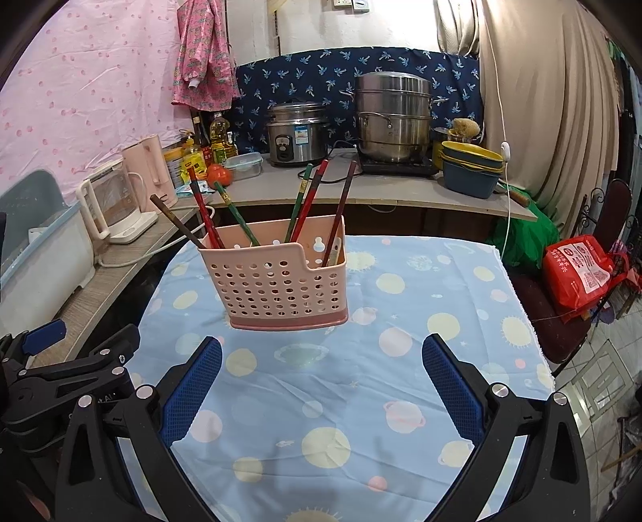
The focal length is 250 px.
[request] Find the depth of the pink holder near (277, 281).
[reply] Somewhere near 12.0 inches.
[request] Report the point-to-point distance between the pink holder near (277, 281) and pixel (284, 225).
[reply] Close to 3.0 inches.
[request] What's the distance to pixel (284, 225) from the camera position?
[reply] Roughly 12.8 inches from the viewpoint.
[request] Distance of pixel (456, 233) from the lens?
[reply] I'd estimate 30.9 inches.
[request] Does the camera see pixel (246, 204) from a shorter distance than pixel (325, 332)?
[reply] No
[request] What's the depth of pixel (236, 70) in this frame?
[reply] Looks like 34.2 inches.
[request] Is pixel (511, 275) less than 60 inches out from the lens?
[reply] Yes
[request] Work out how far pixel (456, 233) is from pixel (246, 204).
[reply] I'd say 28.0 inches.
